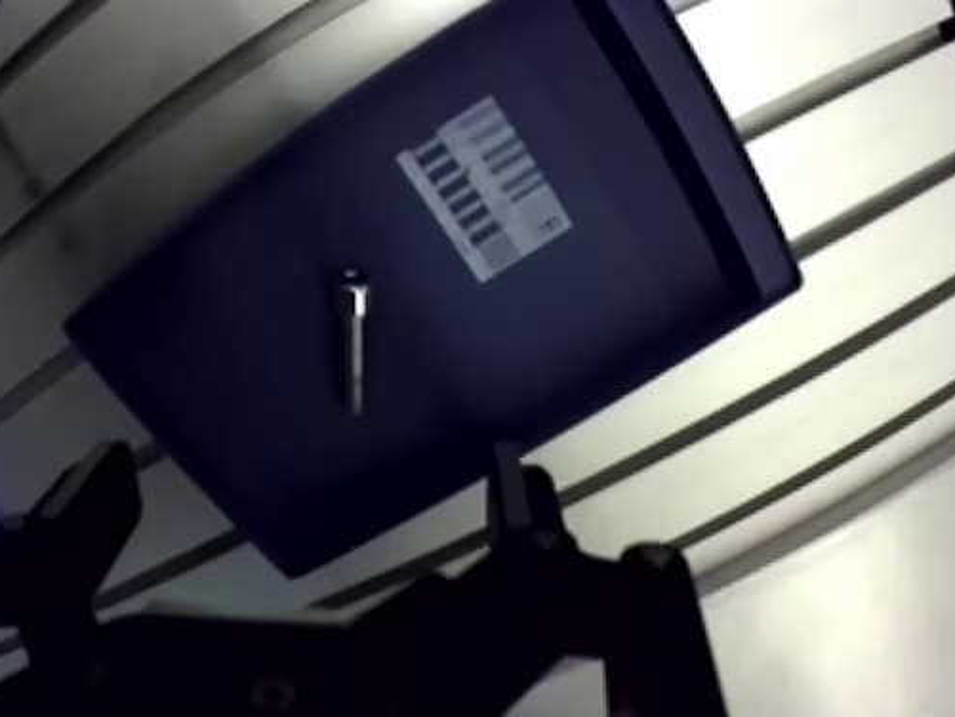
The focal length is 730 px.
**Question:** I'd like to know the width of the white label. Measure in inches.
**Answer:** Best guess: 1.4 inches.

